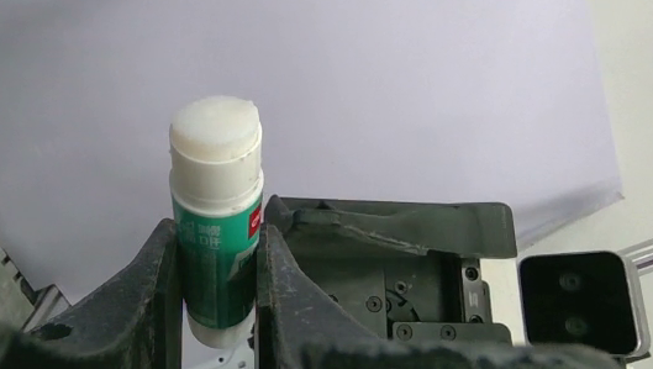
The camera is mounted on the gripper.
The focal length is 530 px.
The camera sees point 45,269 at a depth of 76.9 cm.
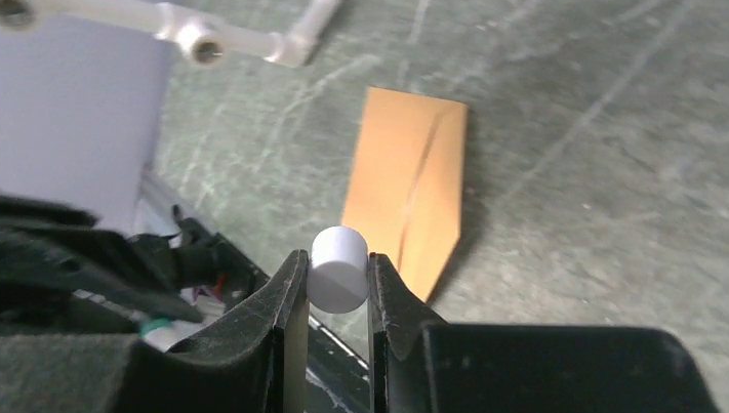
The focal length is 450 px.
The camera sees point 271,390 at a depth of 8.3 cm.
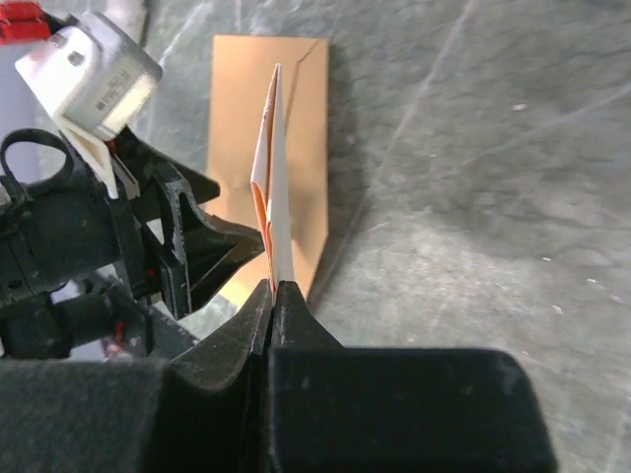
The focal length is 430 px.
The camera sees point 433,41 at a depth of 22.6 cm.
